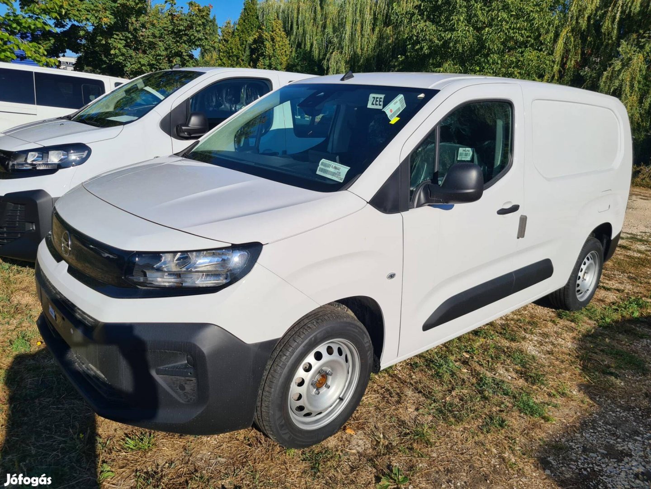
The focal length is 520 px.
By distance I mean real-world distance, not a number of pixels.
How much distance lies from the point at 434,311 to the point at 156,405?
1.63 m

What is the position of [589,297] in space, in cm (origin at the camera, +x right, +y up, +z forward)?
(250, -50, 488)

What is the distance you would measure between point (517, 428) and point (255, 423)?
1.59m

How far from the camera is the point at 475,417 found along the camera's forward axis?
3123 mm

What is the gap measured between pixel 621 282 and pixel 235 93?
4912mm

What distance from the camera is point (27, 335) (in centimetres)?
363

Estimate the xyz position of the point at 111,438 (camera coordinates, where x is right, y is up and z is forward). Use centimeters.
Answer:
(-112, -102, 270)

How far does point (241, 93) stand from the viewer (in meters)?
5.97

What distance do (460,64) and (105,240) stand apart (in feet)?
52.3

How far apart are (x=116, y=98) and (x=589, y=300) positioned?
210 inches

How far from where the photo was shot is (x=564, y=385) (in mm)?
3594

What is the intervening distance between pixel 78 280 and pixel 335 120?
172 cm

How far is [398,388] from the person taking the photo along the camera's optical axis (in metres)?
3.37

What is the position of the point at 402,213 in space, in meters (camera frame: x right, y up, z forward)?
(0.41, 0.16, 2.74)

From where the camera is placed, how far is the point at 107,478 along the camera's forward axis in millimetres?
2445

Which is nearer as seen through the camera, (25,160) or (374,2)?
(25,160)

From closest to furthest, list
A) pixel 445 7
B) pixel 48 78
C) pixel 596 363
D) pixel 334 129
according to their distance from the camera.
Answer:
pixel 334 129
pixel 596 363
pixel 48 78
pixel 445 7

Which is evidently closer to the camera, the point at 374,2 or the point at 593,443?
the point at 593,443

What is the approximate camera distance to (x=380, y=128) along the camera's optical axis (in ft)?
9.66

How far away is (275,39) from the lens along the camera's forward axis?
89.2 feet

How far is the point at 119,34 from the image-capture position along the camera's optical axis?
15.2 metres

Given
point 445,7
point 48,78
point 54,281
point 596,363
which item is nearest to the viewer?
point 54,281
